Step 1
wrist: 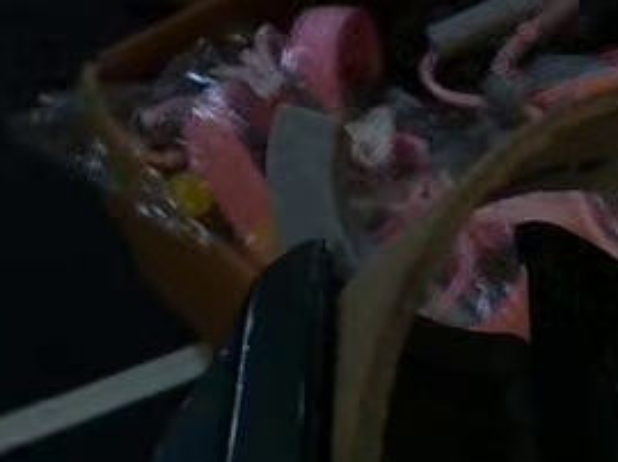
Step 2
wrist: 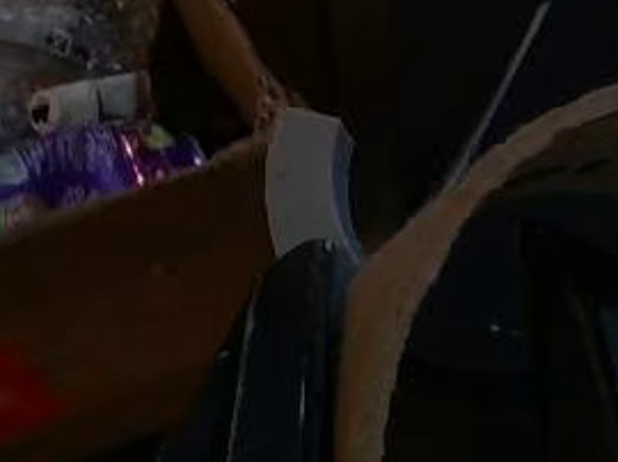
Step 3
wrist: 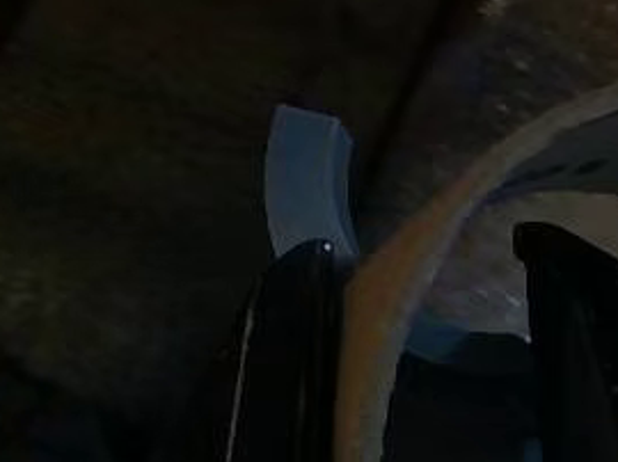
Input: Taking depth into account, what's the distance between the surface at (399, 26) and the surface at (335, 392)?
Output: 23.5 cm
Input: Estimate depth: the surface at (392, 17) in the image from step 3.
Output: 30.3 cm
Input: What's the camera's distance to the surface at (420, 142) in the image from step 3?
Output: 29.2 cm
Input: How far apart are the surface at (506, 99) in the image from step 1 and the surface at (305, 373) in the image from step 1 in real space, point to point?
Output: 57.5 cm
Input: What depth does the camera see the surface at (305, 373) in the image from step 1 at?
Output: 7.6 cm
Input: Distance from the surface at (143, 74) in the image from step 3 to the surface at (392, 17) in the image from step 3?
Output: 8.5 cm
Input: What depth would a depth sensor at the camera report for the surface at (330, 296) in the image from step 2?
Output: 9.3 cm
